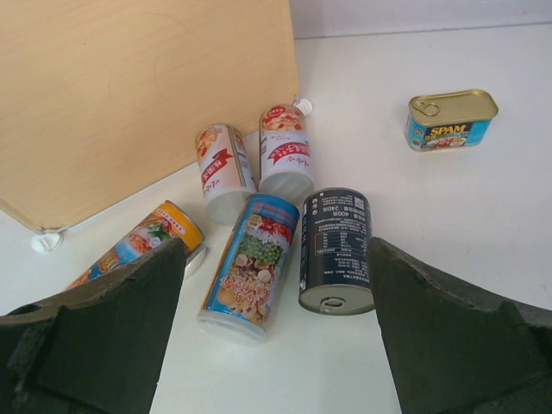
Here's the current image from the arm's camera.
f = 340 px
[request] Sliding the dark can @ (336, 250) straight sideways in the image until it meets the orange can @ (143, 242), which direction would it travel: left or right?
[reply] left
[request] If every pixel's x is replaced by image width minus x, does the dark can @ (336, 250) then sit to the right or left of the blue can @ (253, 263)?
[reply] left
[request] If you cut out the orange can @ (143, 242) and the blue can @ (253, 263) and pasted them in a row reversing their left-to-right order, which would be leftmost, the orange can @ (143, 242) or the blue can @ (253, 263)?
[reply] the blue can
